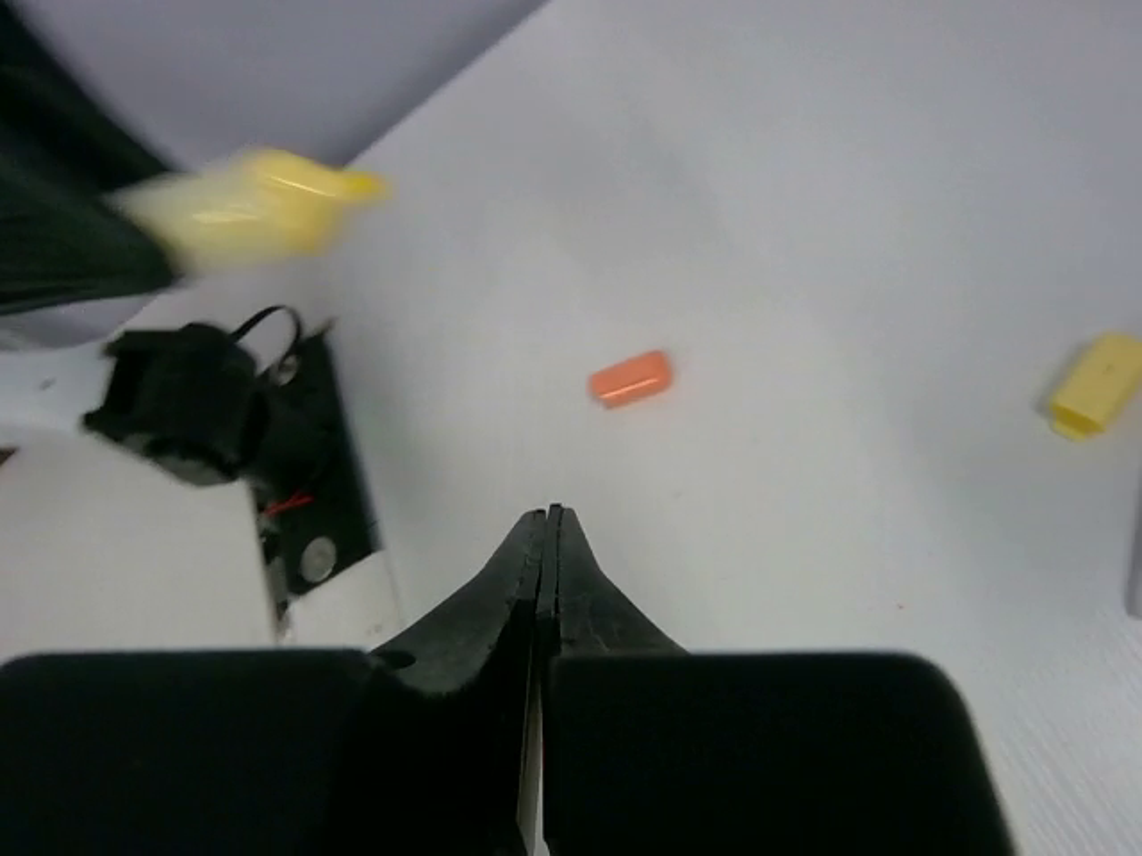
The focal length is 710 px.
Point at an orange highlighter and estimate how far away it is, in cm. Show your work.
Pixel: (628, 382)
Opposite edges: (592, 396), (670, 365)
Size in pixels = √((670 − 592)² + (396 − 365)²) = 84 px
Physical size ≈ 4.7 cm
Distance = focal length × physical size / size in pixels = 710 × 4.7 / 84 = 39.7 cm
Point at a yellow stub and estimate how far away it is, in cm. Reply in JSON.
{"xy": [1100, 384], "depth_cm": 28.8}
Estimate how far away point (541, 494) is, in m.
0.414
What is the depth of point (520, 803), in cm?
6.7
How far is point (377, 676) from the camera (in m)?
0.036
